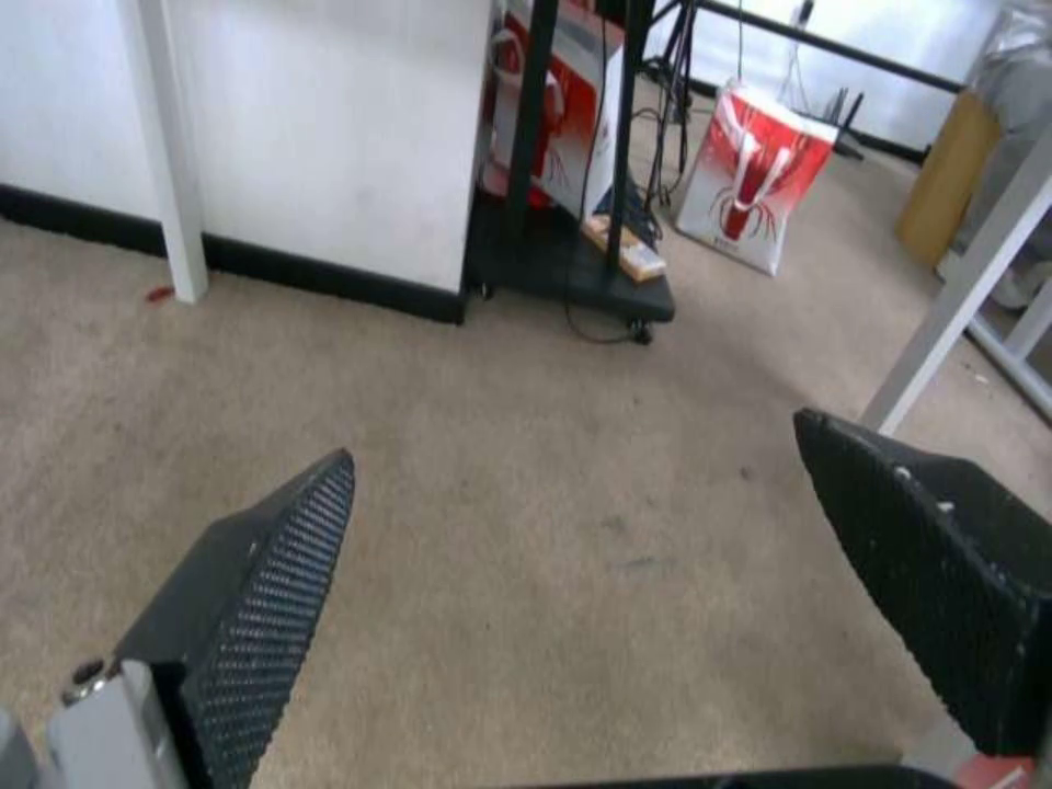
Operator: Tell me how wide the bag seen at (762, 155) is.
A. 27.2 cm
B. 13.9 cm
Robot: A. 27.2 cm
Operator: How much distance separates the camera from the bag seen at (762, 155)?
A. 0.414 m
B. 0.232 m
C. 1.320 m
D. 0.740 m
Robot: C. 1.320 m
